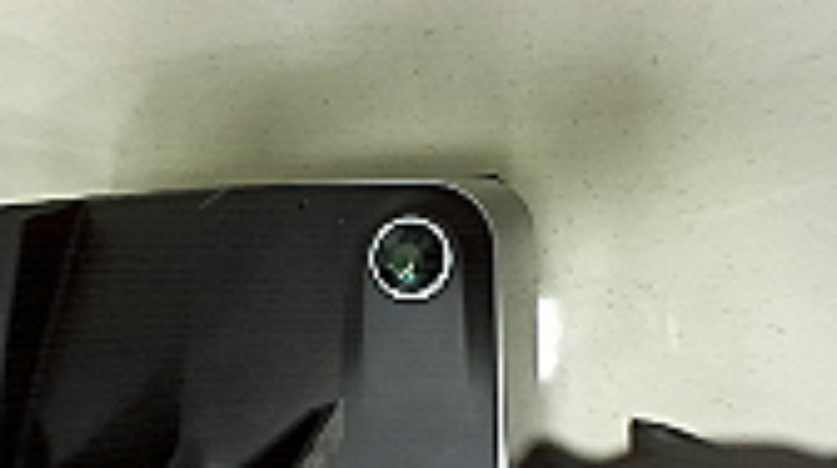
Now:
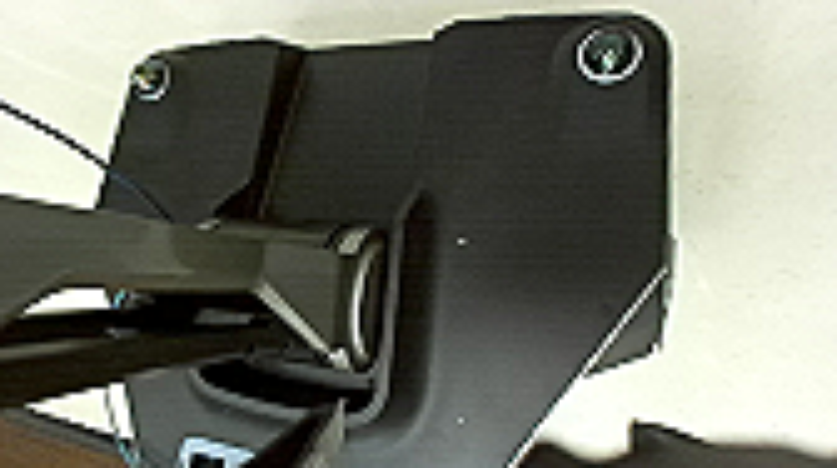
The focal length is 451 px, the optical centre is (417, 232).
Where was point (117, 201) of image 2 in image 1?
out of view
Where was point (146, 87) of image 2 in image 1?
out of view
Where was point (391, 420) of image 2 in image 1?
out of view
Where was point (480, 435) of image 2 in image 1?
out of view
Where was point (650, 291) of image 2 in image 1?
out of view
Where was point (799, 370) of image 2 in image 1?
out of view
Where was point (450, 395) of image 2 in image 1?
out of view
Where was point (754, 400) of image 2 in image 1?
out of view
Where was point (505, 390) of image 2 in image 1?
out of view
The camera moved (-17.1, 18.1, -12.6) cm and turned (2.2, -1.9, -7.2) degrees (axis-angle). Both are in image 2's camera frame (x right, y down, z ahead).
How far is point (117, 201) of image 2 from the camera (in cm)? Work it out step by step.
In image 1: out of view, so can't triangulate
Estimated depth ≈ 54.8 cm
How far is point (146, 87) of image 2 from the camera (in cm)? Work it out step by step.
In image 1: out of view, so can't triangulate
Estimated depth ≈ 55.5 cm
